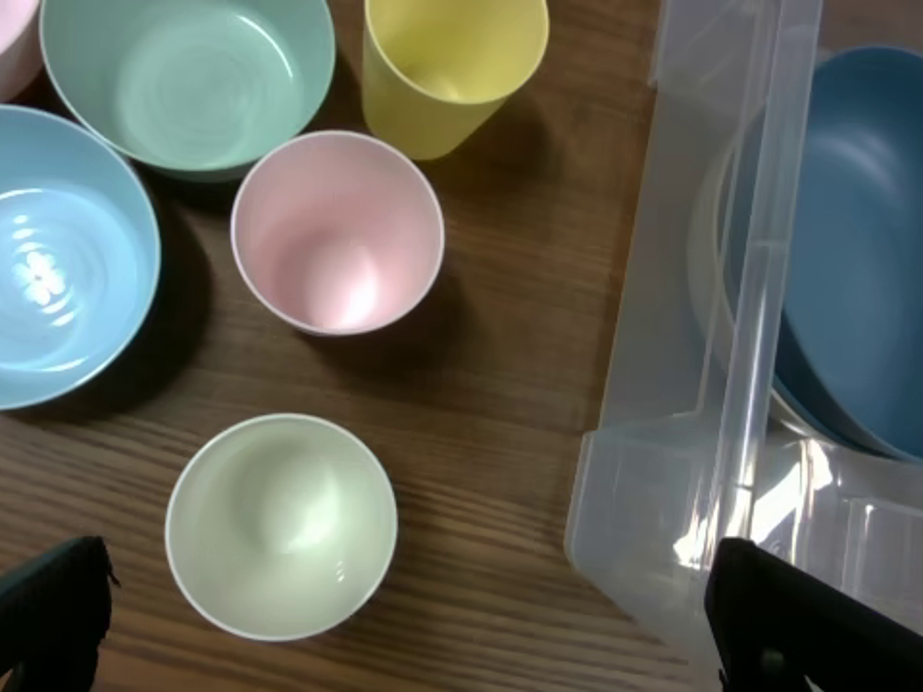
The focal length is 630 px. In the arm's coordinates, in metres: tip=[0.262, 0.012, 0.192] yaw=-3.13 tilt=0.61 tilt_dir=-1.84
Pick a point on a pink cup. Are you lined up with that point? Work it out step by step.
Pink cup: at (337, 212)
Going straight down, the gripper lands at: (329, 477)
Error right in the picture: about 0.000 m
Error up in the picture: about 0.119 m
Picture right, in the arm's axes = (cos(yaw), sin(yaw)) = (cos(-3.13), sin(-3.13)) = (-1.000, -0.012)
Picture up, in the arm's axes = (-sin(yaw), cos(yaw)) = (0.012, -1.000)
Move = error right * picture right + error up * picture up = 0.000 * (-1.000, -0.012) + 0.119 * (0.012, -1.000) = (0.001, -0.119) m
New position = tip + move = (0.262, 0.012) + (0.001, -0.119) = (0.263, -0.107) m
Distance to move = sqrt(0.001^2 + (-0.119)^2) = 0.119 m
Lined up (within 0.02 m)? 0.119 >= 0.02, so no
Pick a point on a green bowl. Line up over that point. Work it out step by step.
Green bowl: at (191, 77)
Going straight down, the gripper lands at: (329, 477)
Error right in the picture: about -0.071 m
Error up in the picture: about 0.191 m
Picture right, in the arm's axes = (cos(yaw), sin(yaw)) = (cos(-3.13), sin(-3.13)) = (-1.000, -0.012)
Picture up, in the arm's axes = (-sin(yaw), cos(yaw)) = (0.012, -1.000)
Move = error right * picture right + error up * picture up = -0.071 * (-1.000, -0.012) + 0.191 * (0.012, -1.000) = (0.073, -0.190) m
New position = tip + move = (0.262, 0.012) + (0.073, -0.190) = (0.335, -0.178) m
Distance to move = sqrt(0.073^2 + (-0.190)^2) = 0.204 m
Lined up before the move (within 0.02 m)? 0.204 >= 0.02, so no
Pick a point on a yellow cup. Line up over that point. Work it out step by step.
Yellow cup: at (452, 49)
Going straight down, the gripper lands at: (329, 477)
Error right in the picture: about 0.056 m
Error up in the picture: about 0.210 m
Picture right, in the arm's axes = (cos(yaw), sin(yaw)) = (cos(-3.13), sin(-3.13)) = (-1.000, -0.012)
Picture up, in the arm's axes = (-sin(yaw), cos(yaw)) = (0.012, -1.000)
Move = error right * picture right + error up * picture up = 0.056 * (-1.000, -0.012) + 0.210 * (0.012, -1.000) = (-0.053, -0.211) m
New position = tip + move = (0.262, 0.012) + (-0.053, -0.211) = (0.209, -0.199) m
Distance to move = sqrt((-0.053)^2 + (-0.211)^2) = 0.218 m
Lined up before the move (within 0.02 m)? 0.218 >= 0.02, so no
